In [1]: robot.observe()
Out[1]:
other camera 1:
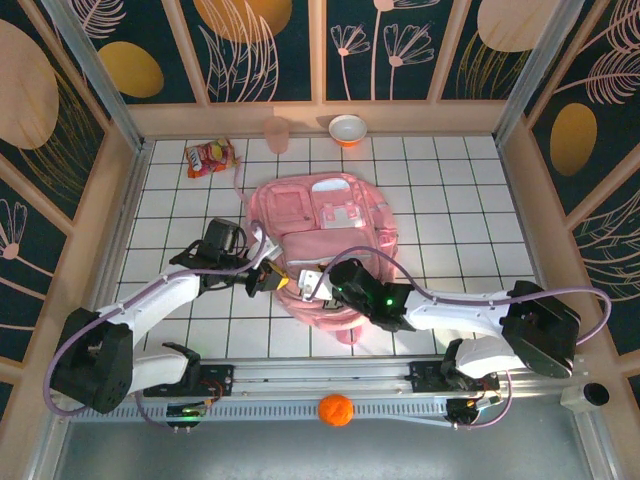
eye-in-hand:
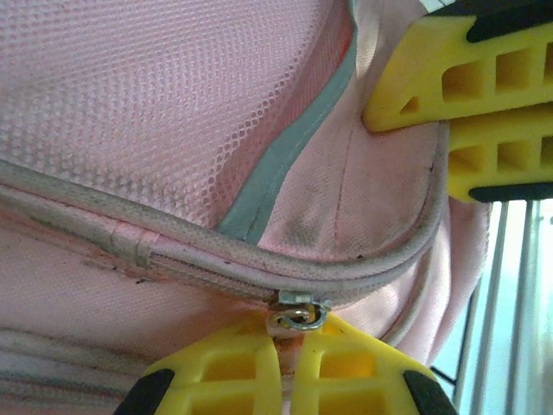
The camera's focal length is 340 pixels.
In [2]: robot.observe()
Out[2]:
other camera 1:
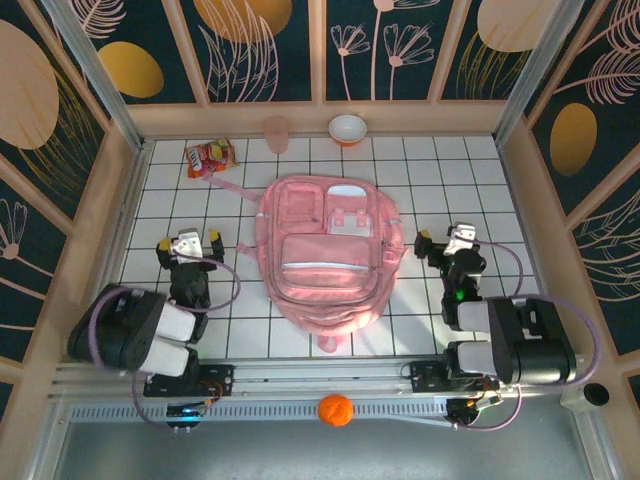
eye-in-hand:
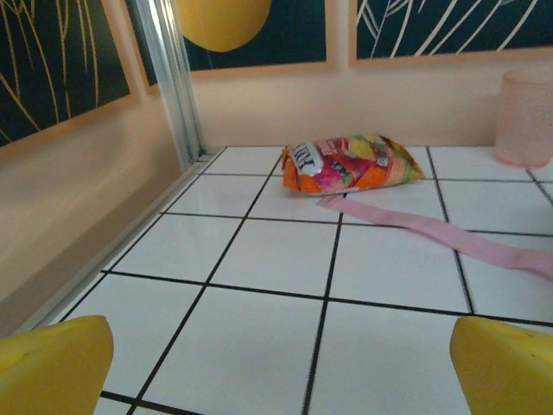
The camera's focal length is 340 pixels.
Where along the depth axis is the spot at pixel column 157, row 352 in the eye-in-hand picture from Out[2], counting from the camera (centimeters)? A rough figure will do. 23
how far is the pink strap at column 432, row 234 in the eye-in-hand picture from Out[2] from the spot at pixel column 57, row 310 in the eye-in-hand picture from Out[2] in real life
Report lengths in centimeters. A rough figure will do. 32
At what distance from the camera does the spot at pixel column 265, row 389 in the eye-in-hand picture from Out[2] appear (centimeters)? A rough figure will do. 20
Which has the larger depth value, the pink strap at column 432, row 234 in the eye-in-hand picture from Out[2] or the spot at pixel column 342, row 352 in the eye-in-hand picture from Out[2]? pink strap at column 432, row 234 in the eye-in-hand picture from Out[2]
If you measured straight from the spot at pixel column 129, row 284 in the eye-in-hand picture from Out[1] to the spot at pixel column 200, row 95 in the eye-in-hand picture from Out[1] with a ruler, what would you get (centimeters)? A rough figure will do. 5
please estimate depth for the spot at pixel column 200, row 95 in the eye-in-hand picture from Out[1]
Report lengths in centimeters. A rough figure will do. 8
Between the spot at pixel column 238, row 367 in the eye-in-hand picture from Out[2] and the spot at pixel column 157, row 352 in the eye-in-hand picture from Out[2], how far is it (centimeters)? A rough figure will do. 6
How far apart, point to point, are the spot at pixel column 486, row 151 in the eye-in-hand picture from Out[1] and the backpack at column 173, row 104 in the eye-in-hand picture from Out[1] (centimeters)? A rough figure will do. 9
